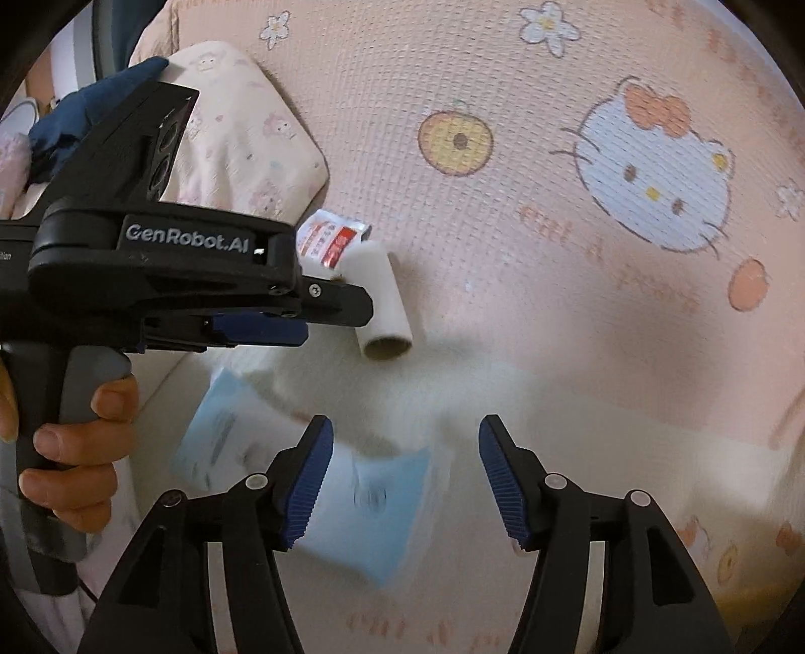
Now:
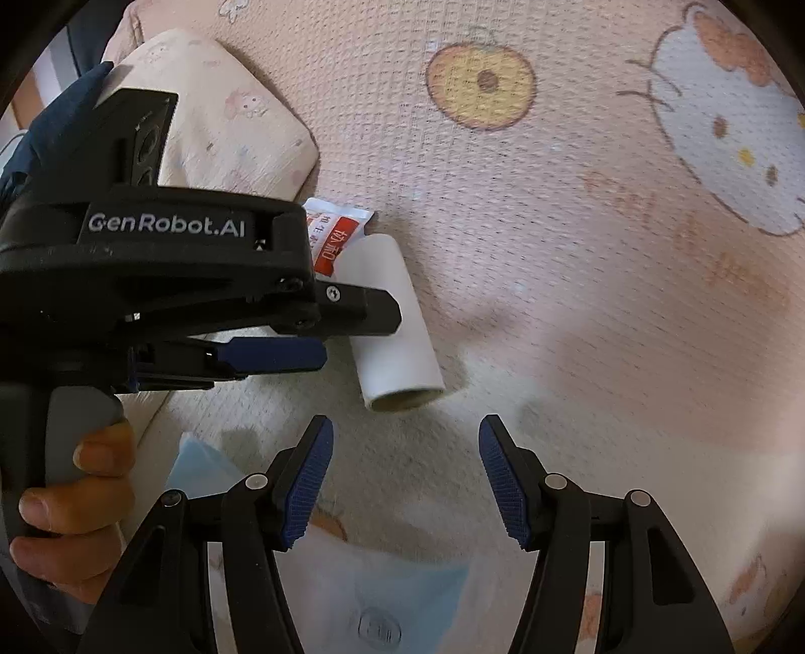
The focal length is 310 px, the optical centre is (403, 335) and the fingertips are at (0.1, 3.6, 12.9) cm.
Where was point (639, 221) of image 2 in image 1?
[557, 241]
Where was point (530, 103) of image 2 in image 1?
[486, 159]
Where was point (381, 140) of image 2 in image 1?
[380, 174]
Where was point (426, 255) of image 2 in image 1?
[404, 259]
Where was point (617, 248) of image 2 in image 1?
[540, 260]
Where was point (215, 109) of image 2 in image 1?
[256, 126]
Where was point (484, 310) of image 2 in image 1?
[442, 299]
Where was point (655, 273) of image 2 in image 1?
[570, 278]
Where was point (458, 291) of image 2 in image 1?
[424, 285]
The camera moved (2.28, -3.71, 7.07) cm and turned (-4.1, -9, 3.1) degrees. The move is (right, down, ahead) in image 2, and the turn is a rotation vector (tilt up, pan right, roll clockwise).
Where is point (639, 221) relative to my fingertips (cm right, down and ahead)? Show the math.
Same point in image 1: (557, 241)
Lens distortion: too large to triangulate
Depth ≈ 14.4 cm
Right of the camera ≈ 15.0 cm
Down from the camera ≈ -7.3 cm
From the fingertips = (right, down, depth) - fingertips = (15.0, -7.3, 14.4) - (0.1, 3.6, 12.9) = (14.9, -10.9, 1.5) cm
Between the fingers? no
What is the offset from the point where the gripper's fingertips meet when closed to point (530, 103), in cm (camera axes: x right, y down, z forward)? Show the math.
Same point in image 1: (486, 159)
Lens distortion: too large to triangulate
Depth ≈ 12.5 cm
Right of the camera ≈ 7.0 cm
Down from the camera ≈ -12.9 cm
From the fingertips = (right, down, depth) - fingertips = (7.0, -12.9, 12.5) - (0.1, 3.6, 12.9) = (6.9, -16.5, -0.4) cm
Between the fingers? no
